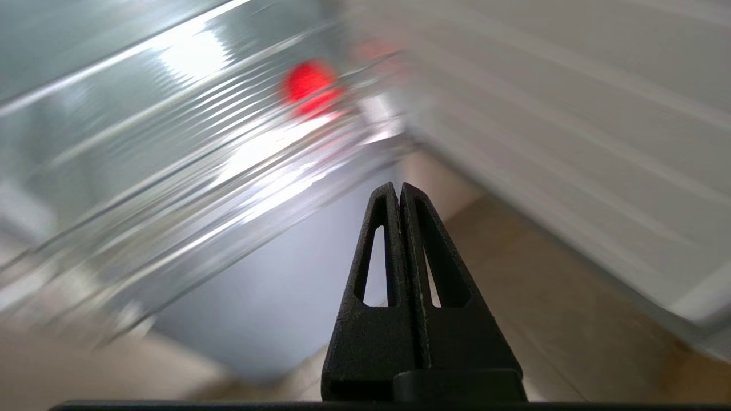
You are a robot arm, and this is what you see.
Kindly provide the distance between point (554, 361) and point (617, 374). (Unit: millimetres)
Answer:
~161 mm
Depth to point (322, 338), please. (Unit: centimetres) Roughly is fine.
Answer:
~111 cm
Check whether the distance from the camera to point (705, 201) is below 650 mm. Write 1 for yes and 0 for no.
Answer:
1
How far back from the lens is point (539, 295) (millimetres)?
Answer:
~1193 mm
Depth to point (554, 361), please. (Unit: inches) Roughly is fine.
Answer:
~43 in
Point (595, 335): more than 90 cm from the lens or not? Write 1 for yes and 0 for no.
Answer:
1
